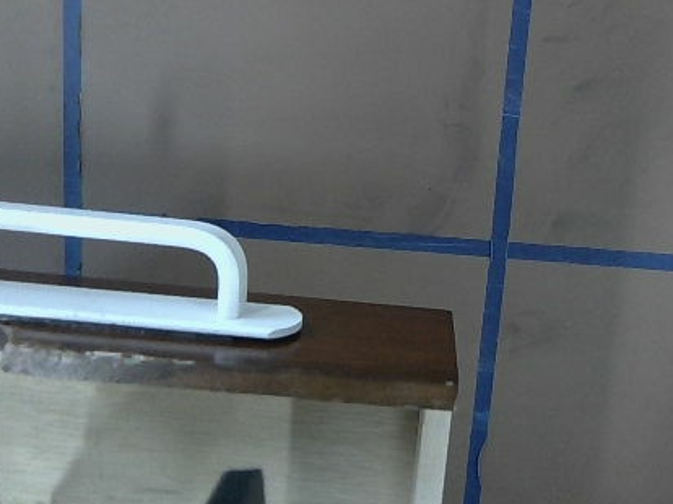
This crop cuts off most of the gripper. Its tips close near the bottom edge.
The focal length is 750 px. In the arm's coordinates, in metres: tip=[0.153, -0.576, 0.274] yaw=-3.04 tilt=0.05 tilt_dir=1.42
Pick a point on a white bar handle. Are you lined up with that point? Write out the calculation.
White bar handle: pixel (108, 226)
Where the gripper would land: (461, 237)
Offset right in the image ≈ -0.134 m
Offset up in the image ≈ 0.036 m
Image right, in the arm's axes = (cos(yaw), sin(yaw)) = (cos(-3.04), sin(-3.04)) = (-0.995, -0.101)
Image up, in the arm's axes = (-sin(yaw), cos(yaw)) = (0.101, -0.995)
Move = offset right × image right + offset up × image up = -0.134 × (-0.995, -0.101) + 0.036 × (0.101, -0.995) = (0.137, -0.022) m
Goal = tip + move = (0.153, -0.576) + (0.137, -0.022) = (0.290, -0.598) m
Length of the move = √(0.137² + (-0.022)²) = 0.139 m
Lined up (within 0.02 m)? 0.139 ≥ 0.02, so no
